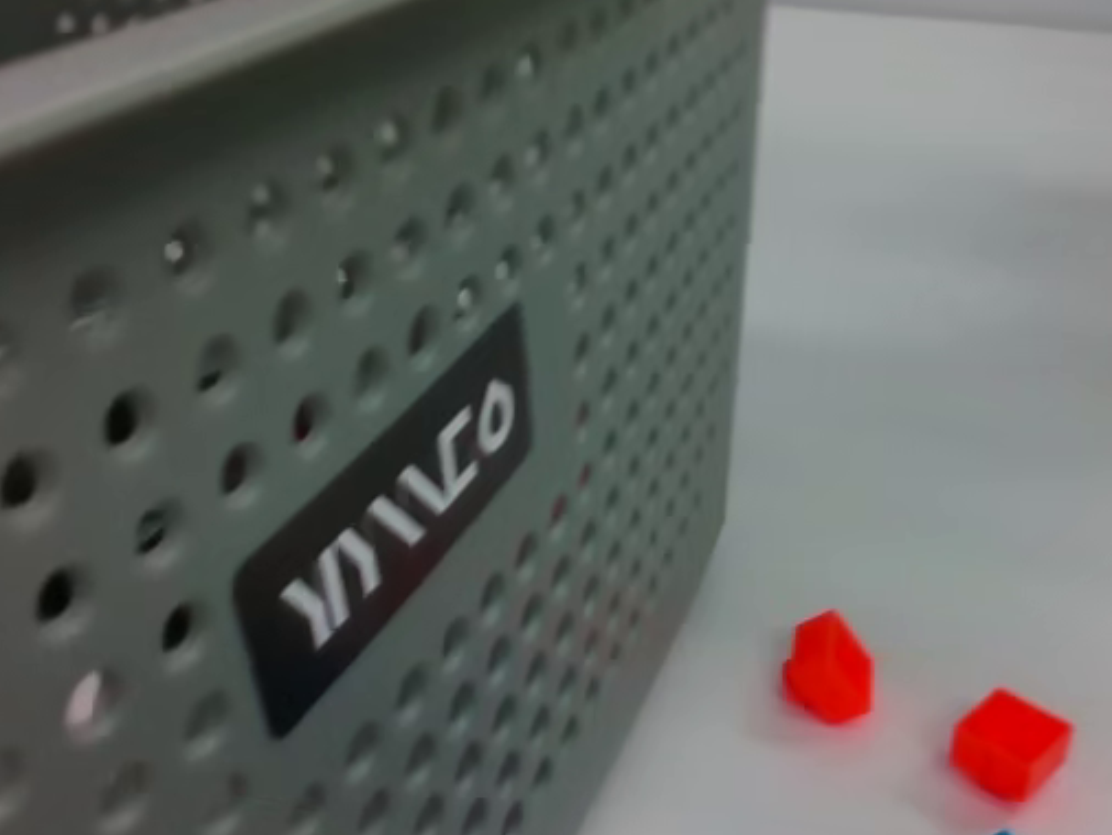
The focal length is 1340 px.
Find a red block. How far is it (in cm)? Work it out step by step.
Position in the image: (1012, 743)
Opposite edges: (961, 722), (1055, 771)
Size in the image = sqrt((1055 - 961)^2 + (771 - 722)^2) = 106 px
Actual size: about 1.8 cm
Distance = focal length * actual size / size in the image = 1340 * 1.8 / 106 = 22.8 cm
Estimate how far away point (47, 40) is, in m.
0.347
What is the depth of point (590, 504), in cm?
19.7
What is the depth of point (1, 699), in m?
0.097
